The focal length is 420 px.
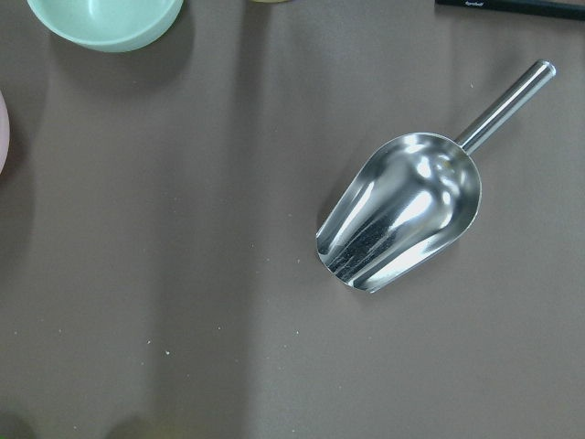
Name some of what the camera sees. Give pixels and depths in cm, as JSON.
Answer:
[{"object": "metal scoop", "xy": [403, 209], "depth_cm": 35.6}]

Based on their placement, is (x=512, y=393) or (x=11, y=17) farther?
(x=11, y=17)

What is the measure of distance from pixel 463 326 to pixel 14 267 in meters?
0.41

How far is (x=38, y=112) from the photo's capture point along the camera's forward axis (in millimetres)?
390

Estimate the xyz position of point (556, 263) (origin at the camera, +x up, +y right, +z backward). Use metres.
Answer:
(-0.041, 0.233, -0.375)

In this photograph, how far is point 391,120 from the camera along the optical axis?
38.5 centimetres

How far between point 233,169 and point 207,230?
6.0 centimetres

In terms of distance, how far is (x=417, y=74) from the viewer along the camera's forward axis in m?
0.39

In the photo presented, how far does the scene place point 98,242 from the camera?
0.38 m

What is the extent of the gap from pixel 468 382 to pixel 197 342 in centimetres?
24.2

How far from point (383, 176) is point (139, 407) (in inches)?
11.62

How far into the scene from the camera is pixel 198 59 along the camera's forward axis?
0.39m

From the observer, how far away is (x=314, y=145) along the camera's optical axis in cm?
38.5

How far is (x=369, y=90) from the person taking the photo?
1.267ft

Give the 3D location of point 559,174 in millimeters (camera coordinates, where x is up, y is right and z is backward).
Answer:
(39, 239, -379)

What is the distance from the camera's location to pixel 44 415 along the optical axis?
14.88 inches
